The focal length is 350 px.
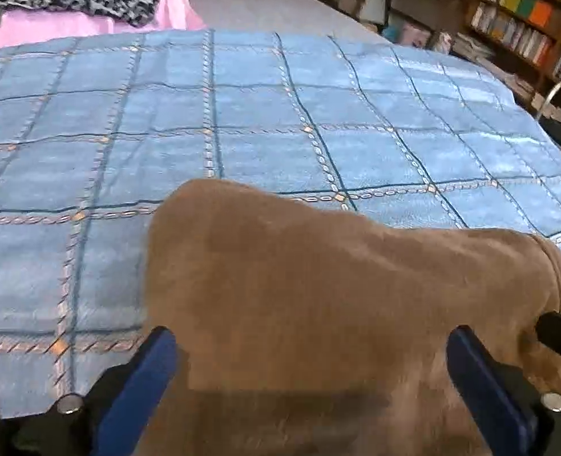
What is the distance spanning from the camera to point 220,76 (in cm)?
51.3

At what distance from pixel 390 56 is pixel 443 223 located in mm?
485

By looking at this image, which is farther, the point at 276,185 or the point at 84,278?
the point at 276,185

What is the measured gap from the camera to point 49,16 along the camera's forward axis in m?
0.670

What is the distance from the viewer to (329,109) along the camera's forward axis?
1.621 feet

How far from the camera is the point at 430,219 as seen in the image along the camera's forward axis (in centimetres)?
35.8

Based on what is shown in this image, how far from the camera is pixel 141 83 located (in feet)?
1.525

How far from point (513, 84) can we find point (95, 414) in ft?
8.380

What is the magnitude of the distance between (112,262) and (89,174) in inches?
4.78

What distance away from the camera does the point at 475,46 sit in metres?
1.980

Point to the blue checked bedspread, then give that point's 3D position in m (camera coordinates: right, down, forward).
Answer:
(256,134), at (-0.030, -0.113, 0.416)

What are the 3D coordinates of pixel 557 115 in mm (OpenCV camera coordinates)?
(1518, -642, 1427)

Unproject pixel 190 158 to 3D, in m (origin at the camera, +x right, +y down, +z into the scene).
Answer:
(-0.097, -0.074, 0.364)

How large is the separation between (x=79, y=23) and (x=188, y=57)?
516mm

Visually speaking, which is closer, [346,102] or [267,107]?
[267,107]

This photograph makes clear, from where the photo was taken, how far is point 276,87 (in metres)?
0.521

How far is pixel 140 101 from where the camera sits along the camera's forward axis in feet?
1.411

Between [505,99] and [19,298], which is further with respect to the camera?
[505,99]

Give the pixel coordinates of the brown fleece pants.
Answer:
[325, 294]
